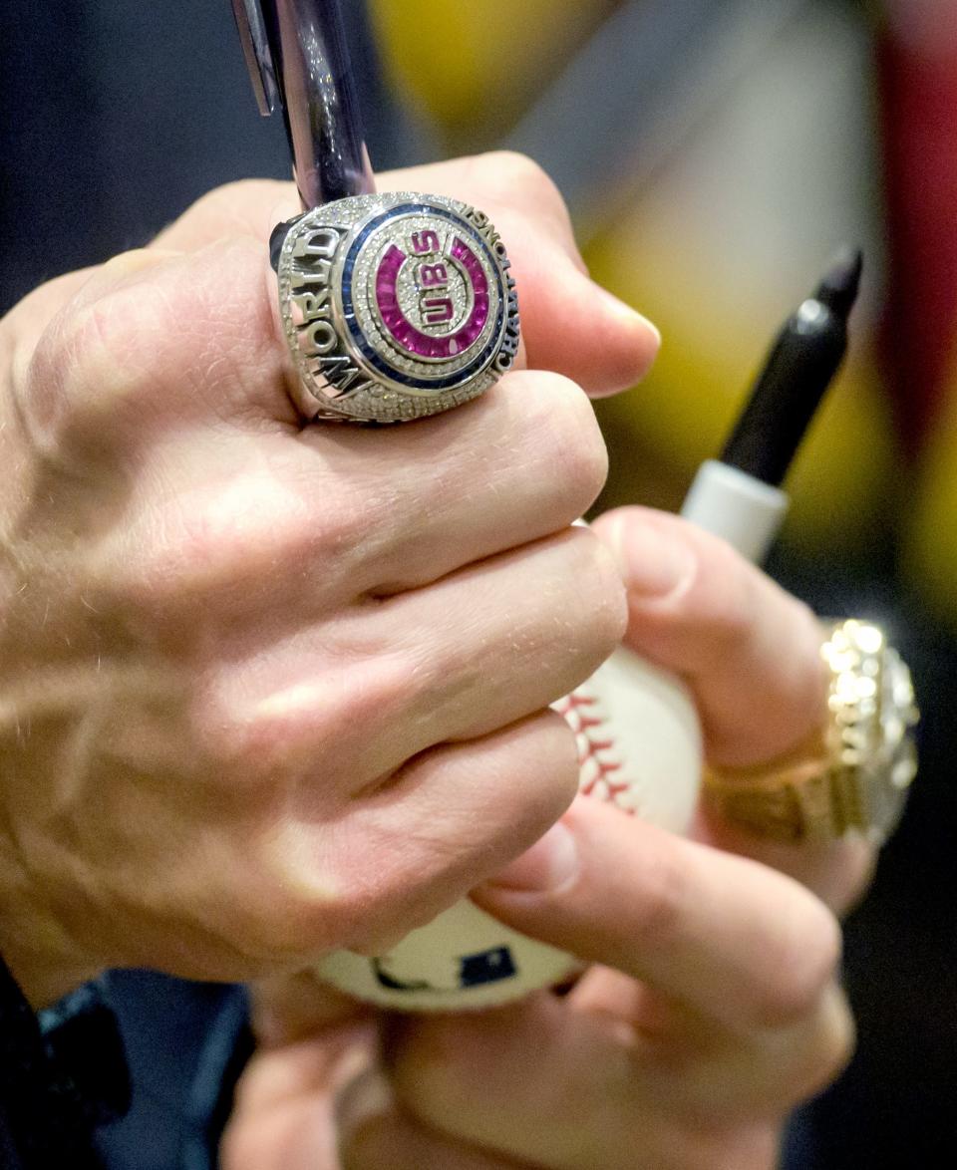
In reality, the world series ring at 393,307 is 1.1 inches wide.
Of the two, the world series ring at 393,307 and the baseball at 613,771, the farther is the baseball.
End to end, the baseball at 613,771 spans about 2.8 inches.
